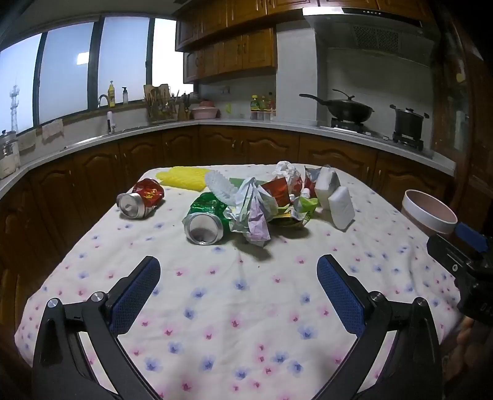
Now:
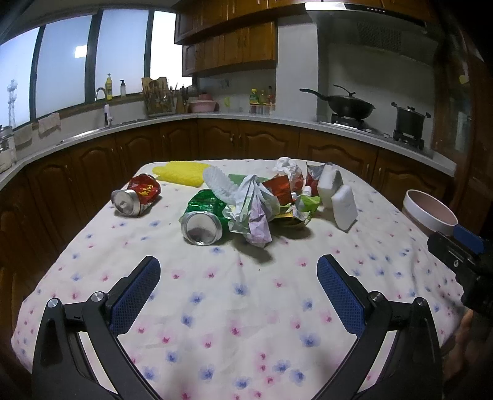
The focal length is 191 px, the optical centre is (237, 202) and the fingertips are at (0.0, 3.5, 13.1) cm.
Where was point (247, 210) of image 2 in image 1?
[247, 210]
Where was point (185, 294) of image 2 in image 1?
[188, 290]
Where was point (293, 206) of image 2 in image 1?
[291, 206]
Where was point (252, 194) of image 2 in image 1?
[251, 195]
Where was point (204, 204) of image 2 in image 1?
[206, 206]
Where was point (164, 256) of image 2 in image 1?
[168, 255]
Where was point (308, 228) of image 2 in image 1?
[306, 228]
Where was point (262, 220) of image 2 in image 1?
[260, 219]
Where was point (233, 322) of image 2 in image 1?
[233, 316]
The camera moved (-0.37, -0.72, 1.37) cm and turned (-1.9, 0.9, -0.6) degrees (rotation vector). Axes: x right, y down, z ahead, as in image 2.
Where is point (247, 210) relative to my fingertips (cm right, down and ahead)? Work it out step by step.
Same point in image 1: (247, 210)
Lens distortion: small
Without the rotation = (247, 210) rotated by (1.9, -0.9, 0.6) degrees = (244, 204)
Shift in y = 204 - 210 = -6 px, too small to triangulate
Depth by eye ≈ 22.3 cm
Right of the camera = (x - centre x) · depth / focal length = (247 - 237) · 22.3 / 191 = 1.2 cm
Down from the camera = (y - centre y) · depth / focal length = (210 - 202) · 22.3 / 191 = 0.9 cm
Offset = (right, down, depth) - fingertips = (1.2, 0.9, 22.3) - (0.0, 3.5, 13.1) = (1.2, -2.6, 9.2) cm
Between the fingers? no
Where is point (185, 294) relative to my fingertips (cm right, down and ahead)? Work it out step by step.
Same point in image 1: (188, 290)
Lens distortion: too large to triangulate
Depth by eye ≈ 18.0 cm
Right of the camera ≈ -5.5 cm
Down from the camera ≈ 9.8 cm
Offset = (right, down, depth) - fingertips = (-5.5, 9.8, 18.0) - (0.0, 3.5, 13.1) = (-5.5, 6.3, 4.9) cm
Between the fingers? no
